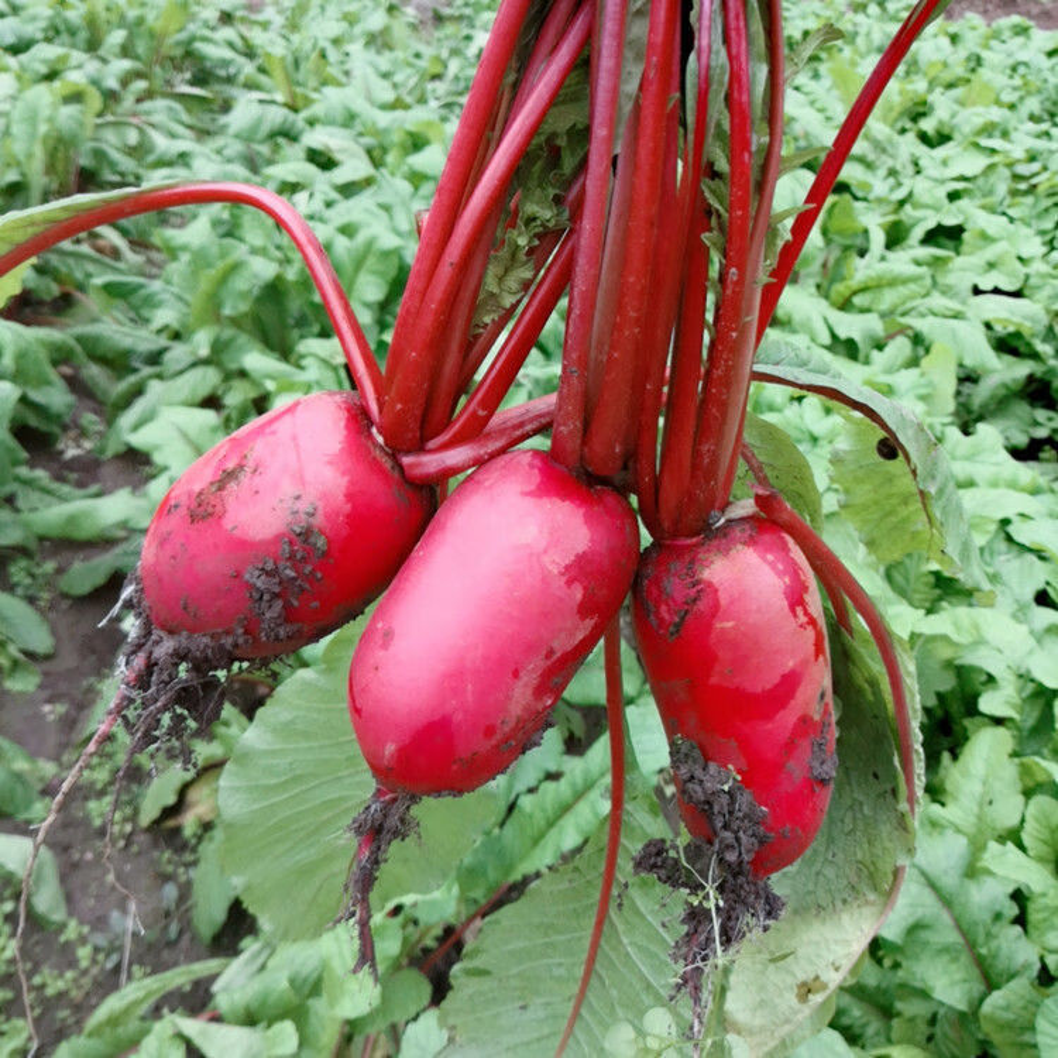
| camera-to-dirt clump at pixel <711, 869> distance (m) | 0.500 |
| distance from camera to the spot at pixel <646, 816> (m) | 0.608 |
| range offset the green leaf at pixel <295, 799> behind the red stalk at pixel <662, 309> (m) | 0.143 |
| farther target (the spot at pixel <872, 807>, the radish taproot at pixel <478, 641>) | spot at pixel <872, 807> |
